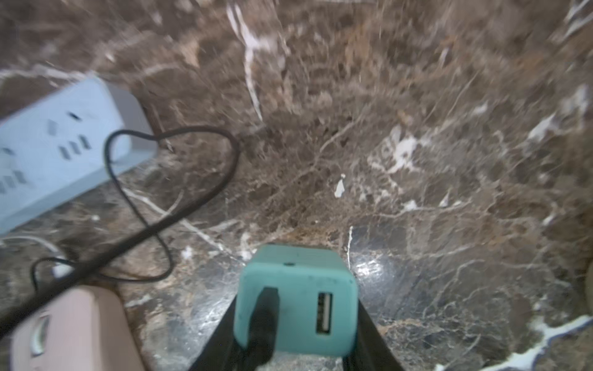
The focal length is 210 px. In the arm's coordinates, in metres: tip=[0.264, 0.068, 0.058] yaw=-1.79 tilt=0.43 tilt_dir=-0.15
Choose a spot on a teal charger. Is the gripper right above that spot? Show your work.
Teal charger: at (313, 281)
Going straight down, the gripper lands at: (296, 302)
Offset right in the image: about 0.006 m
Offset up in the image: about 0.022 m
Image right, in the arm's axes = (cos(yaw), sin(yaw)) = (cos(-1.79), sin(-1.79)) = (-0.217, -0.976)
Image up, in the arm's axes = (-sin(yaw), cos(yaw)) = (0.976, -0.217)
Move = offset right * image right + offset up * image up = 0.006 * (-0.217, -0.976) + 0.022 * (0.976, -0.217) = (0.020, -0.011) m
Goal = tip + move = (0.264, 0.068) + (0.020, -0.011) = (0.284, 0.057) m
Distance to move = sqrt(0.020^2 + (-0.011)^2) = 0.023 m
Lined up (within 0.02 m)? 0.023 >= 0.02, so no
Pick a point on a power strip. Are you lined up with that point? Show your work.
Power strip: at (54, 135)
Going straight down, the gripper lands at: (296, 302)
Offset right in the image: about -0.137 m
Offset up in the image: about 0.074 m
Image right, in the arm's axes = (cos(yaw), sin(yaw)) = (cos(-1.79), sin(-1.79)) = (-0.217, -0.976)
Image up, in the arm's axes = (-sin(yaw), cos(yaw)) = (0.976, -0.217)
Move = offset right * image right + offset up * image up = -0.137 * (-0.217, -0.976) + 0.074 * (0.976, -0.217) = (0.102, 0.118) m
Goal = tip + move = (0.264, 0.068) + (0.102, 0.118) = (0.366, 0.186) m
Distance to move = sqrt(0.102^2 + 0.118^2) = 0.156 m
Lined up (within 0.02 m)? 0.156 >= 0.02, so no
